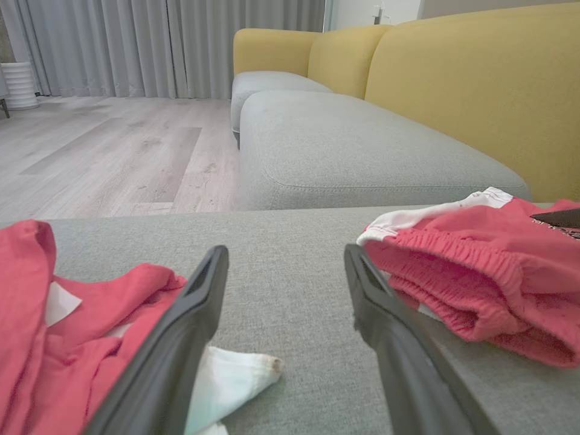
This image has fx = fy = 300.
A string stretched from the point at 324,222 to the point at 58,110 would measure 302.3 centimetres.
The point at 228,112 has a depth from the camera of 265.8 centimetres.
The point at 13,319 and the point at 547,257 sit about 26.2 centimetres from each other.
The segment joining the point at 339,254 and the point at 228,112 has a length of 266.9 centimetres.
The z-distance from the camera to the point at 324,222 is 30.1 centimetres.
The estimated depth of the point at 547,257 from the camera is 16.2 centimetres.
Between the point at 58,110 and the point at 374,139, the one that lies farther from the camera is the point at 58,110.
